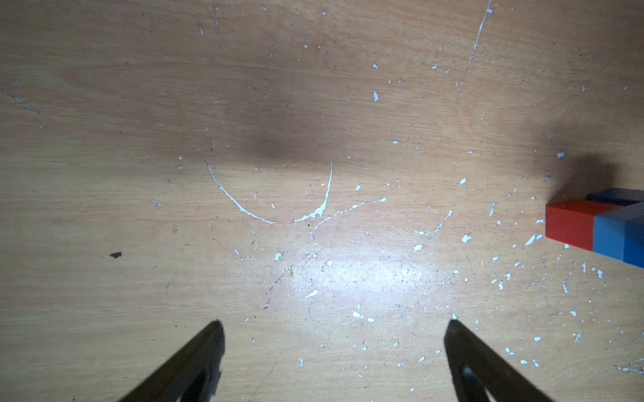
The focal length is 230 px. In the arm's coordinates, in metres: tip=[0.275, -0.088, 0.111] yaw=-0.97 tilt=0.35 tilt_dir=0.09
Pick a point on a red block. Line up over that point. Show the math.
Red block: at (569, 215)
Spot straight below the gripper: (304, 241)
Offset right in the picture ≈ 0.247 m
Offset up in the picture ≈ 0.017 m
Picture right, in the arm's axes = (cos(yaw), sin(yaw)) = (cos(-0.97), sin(-0.97)) = (0.565, -0.825)
Picture up, in the arm's axes = (-sin(yaw), cos(yaw)) = (0.825, 0.565)
Move = offset right · picture right + offset up · picture up = 0.247 · (0.565, -0.825) + 0.017 · (0.825, 0.565) = (0.154, -0.194) m
Goal = tip + move = (0.275, -0.088) + (0.154, -0.194) = (0.429, -0.282) m
Length of the move = √(0.154² + (-0.194)²) = 0.248 m
Lined up to begin with (within 0.02 m)? 0.248 ≥ 0.02, so no
